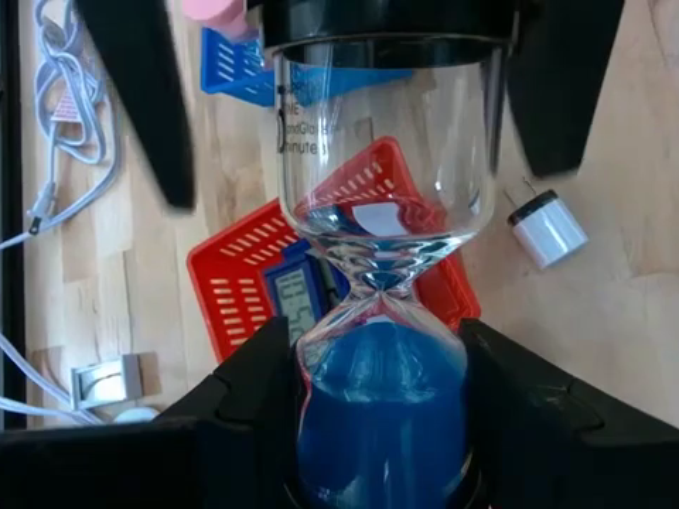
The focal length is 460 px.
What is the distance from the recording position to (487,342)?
0.295ft

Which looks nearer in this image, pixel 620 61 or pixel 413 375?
pixel 413 375

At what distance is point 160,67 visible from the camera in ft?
0.21

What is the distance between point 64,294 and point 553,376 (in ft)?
1.43

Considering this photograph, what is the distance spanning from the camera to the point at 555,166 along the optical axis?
0.09 metres

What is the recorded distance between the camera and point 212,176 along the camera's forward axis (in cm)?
36.4

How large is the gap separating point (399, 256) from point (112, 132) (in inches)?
15.82

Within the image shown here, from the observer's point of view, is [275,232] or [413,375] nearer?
[413,375]

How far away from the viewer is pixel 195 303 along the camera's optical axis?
0.35 m

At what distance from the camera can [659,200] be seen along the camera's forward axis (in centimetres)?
24.3

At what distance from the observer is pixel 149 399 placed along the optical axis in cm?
35.7

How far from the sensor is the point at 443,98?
78mm

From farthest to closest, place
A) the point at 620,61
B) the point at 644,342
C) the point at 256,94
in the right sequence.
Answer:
1. the point at 256,94
2. the point at 620,61
3. the point at 644,342

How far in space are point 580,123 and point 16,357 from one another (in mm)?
473

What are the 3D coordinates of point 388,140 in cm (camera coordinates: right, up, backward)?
(0.8, 2.0, -7.9)

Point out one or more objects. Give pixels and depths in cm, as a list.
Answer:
- sand timer (379, 212): 8.2 cm

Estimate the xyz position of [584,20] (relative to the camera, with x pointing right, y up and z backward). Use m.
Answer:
(0.042, 0.040, -0.076)

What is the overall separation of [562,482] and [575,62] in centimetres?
6.8
